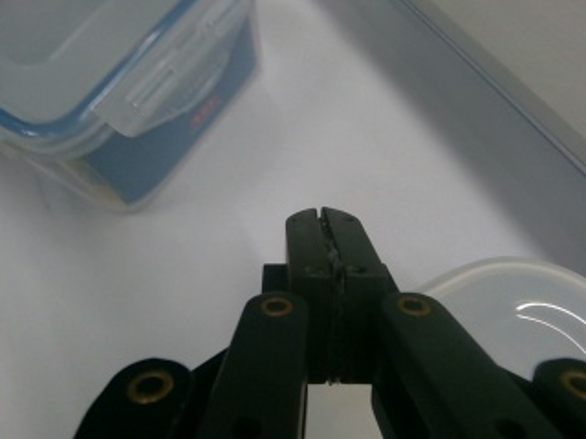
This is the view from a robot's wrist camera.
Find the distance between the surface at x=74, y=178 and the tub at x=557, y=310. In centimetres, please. Approximately 18.7 centimetres
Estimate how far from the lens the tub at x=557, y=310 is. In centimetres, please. Approximately 14.4 centimetres
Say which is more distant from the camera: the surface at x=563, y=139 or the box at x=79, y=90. The surface at x=563, y=139
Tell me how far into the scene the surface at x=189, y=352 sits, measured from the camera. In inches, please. Approximately 6.2 inches
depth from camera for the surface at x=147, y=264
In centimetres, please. Approximately 17.1 centimetres
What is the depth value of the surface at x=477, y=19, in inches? Approximately 7.8 inches
